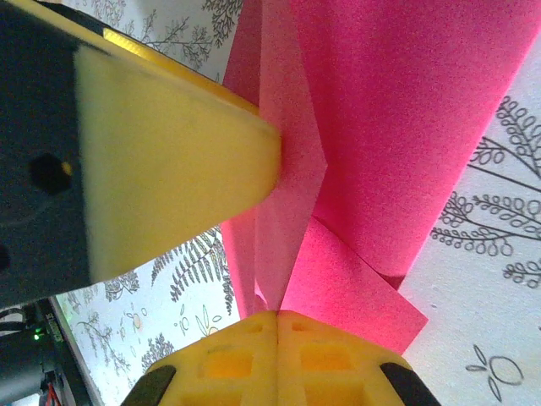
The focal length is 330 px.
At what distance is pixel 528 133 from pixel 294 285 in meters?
0.072

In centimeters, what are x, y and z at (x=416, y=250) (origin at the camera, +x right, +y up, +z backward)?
(3.5, -1.2, -8.0)

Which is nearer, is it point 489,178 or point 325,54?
point 489,178

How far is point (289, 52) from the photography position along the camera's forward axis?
8.3cm

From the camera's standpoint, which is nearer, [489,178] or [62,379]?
[489,178]

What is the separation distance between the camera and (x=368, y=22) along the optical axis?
8.2cm

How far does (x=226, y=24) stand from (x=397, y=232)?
10.1 cm

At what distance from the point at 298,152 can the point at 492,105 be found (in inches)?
1.68

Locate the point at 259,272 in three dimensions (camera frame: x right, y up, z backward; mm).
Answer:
(-4, -22, -103)

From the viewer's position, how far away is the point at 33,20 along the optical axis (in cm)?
4.2

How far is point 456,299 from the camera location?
2.94 inches

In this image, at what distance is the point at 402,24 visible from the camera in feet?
0.251

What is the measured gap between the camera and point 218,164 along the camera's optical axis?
0.060 m

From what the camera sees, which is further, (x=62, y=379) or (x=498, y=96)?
(x=62, y=379)

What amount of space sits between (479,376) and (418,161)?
0.164ft

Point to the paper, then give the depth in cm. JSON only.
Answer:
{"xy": [397, 111], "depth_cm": 8.0}

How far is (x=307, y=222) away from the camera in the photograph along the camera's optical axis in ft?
0.278

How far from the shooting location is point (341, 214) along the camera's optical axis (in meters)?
0.093
